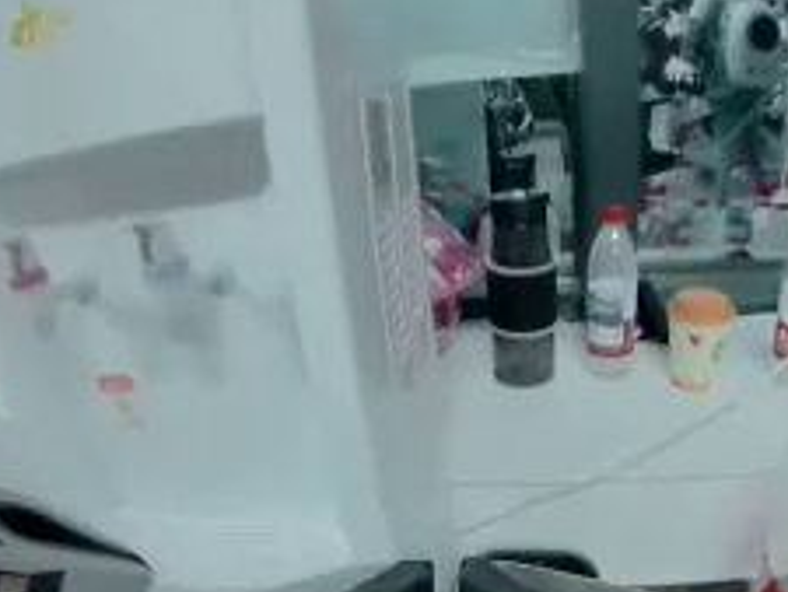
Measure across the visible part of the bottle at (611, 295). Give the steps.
Physical size ~ 21.6 cm
Endpoints: (611, 208), (611, 376)
Size in pixels = 376 - 208 = 168 px
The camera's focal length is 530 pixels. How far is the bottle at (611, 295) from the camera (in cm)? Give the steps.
Distance = focal length * physical size / size in pixels = 530 * 21.6 / 168 = 68.1 cm
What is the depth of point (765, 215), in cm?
103.9
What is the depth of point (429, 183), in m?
1.01
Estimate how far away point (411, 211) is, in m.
0.48
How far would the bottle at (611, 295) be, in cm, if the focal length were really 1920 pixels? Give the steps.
Distance = focal length * physical size / size in pixels = 1920 * 21.6 / 168 = 246.9 cm
